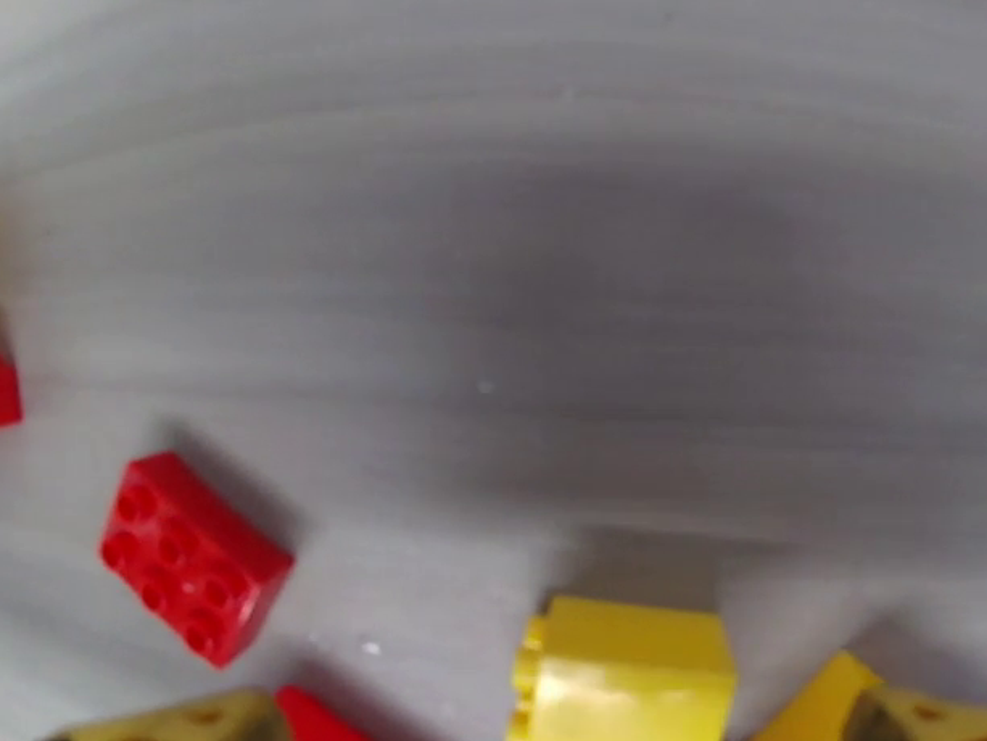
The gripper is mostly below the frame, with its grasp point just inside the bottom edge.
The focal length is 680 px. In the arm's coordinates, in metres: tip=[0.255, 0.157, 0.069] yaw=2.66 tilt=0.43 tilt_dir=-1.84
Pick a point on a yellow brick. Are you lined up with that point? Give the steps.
Yellow brick: at (628, 699)
Where the gripper would land: (600, 660)
Gap right in the picture ≈ 0.005 m
Gap up in the picture ≈ -0.008 m
Picture right, in the arm's axes = (cos(yaw), sin(yaw)) = (cos(2.66), sin(2.66)) = (-0.886, 0.463)
Picture up, in the arm's axes = (-sin(yaw), cos(yaw)) = (-0.463, -0.886)
Move = gap right × picture right + gap up × picture up = 0.005 × (-0.886, 0.463) + (-0.008) × (-0.463, -0.886) = (-0.001, 0.009) m
New position = tip + move = (0.255, 0.157) + (-0.001, 0.009) = (0.254, 0.166) m
Length of the move = √((-0.001)² + 0.009²) = 0.009 m
Lined up (within 0.02 m)? 0.009 < 0.02, so yes
